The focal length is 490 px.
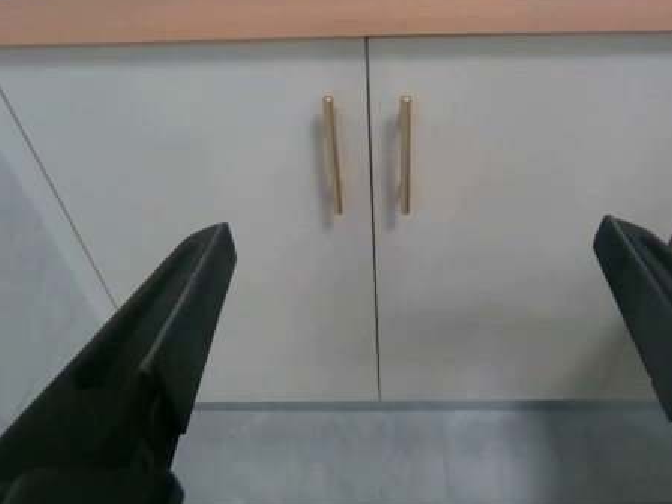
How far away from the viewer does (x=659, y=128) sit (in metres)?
0.529

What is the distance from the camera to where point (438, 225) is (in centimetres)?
64.4

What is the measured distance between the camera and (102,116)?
0.577 metres

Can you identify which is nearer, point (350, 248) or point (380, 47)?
point (380, 47)

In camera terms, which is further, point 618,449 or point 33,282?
point 618,449

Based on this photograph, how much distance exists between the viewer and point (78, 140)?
1.967 feet

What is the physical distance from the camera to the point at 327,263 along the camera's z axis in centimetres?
69.8

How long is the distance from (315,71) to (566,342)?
59.6 cm

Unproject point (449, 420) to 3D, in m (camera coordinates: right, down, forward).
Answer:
(0.234, 0.348, 0.976)

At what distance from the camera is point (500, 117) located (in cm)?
53.9

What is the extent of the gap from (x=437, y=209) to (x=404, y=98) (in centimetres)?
16.8

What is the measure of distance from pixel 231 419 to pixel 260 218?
1.808 feet

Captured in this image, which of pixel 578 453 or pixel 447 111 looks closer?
pixel 447 111

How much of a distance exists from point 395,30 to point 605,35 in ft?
0.704

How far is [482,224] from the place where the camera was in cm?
63.7

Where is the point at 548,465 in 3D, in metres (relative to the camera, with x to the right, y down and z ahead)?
(0.405, 0.409, 0.881)

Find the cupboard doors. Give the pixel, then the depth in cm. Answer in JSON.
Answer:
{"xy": [504, 207], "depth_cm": 61.6}

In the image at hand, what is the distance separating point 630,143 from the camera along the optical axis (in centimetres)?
54.4
